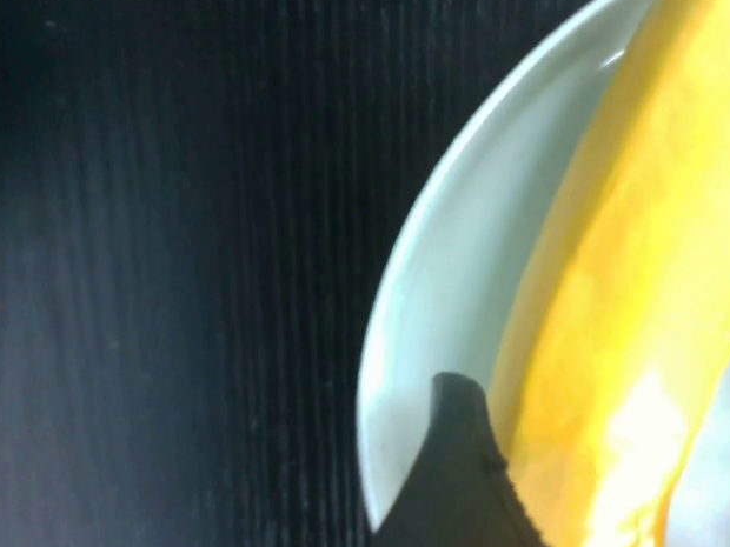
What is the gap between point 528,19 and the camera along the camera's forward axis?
5.07 inches

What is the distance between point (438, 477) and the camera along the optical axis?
0.256 feet

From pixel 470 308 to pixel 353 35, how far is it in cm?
5.7

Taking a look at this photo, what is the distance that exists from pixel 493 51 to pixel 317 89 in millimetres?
33

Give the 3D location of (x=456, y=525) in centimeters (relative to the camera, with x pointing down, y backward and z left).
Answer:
(2.4, -6.8, -0.9)

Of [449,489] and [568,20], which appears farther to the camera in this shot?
[568,20]

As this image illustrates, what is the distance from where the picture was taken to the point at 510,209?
138 mm

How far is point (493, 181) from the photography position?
13.7 cm

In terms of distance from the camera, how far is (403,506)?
7.1cm

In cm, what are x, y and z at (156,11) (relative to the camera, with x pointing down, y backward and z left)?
(-4.9, -13.3, 3.9)

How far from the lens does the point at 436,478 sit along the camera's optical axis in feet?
0.255

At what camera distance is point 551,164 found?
135 mm

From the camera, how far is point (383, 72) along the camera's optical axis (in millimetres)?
133

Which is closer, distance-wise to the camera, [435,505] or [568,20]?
[435,505]

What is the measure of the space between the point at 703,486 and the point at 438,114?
9.7 centimetres

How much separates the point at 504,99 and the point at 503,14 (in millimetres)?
15

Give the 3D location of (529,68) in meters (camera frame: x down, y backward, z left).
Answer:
(-0.037, -0.130, -0.030)

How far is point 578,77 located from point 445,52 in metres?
0.025

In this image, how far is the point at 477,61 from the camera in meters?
0.131

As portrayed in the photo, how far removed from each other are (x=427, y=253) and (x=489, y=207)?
0.049 feet
